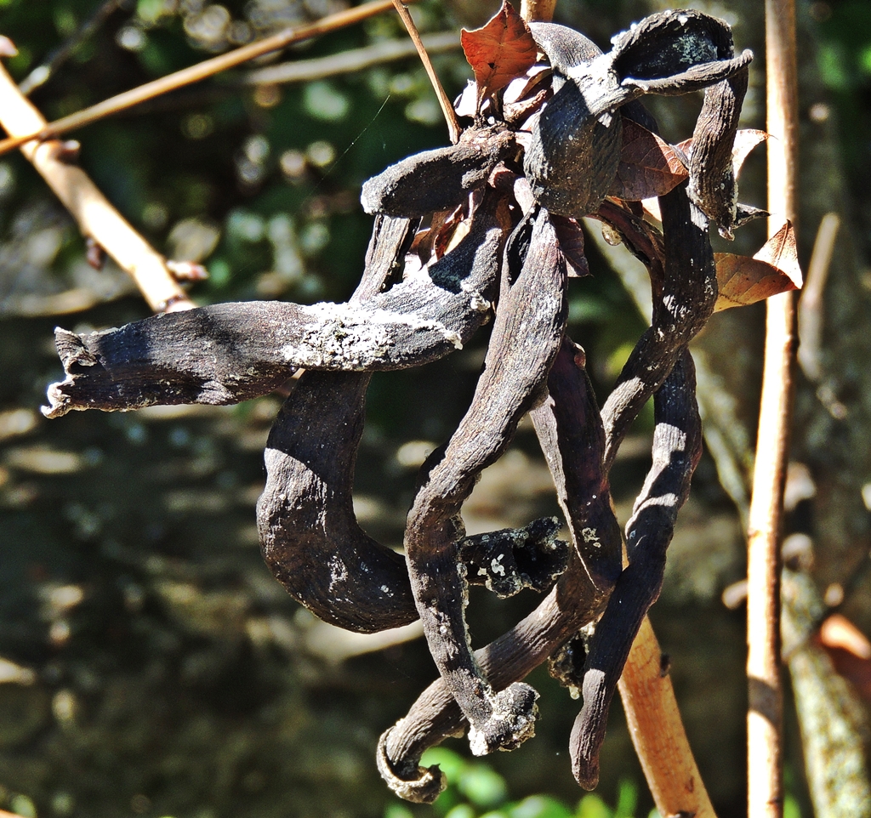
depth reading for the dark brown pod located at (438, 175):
0.279 metres
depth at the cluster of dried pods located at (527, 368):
0.265 metres
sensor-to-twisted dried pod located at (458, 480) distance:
0.268 metres
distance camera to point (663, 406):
0.320 metres
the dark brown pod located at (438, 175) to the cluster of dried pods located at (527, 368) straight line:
0.046 metres
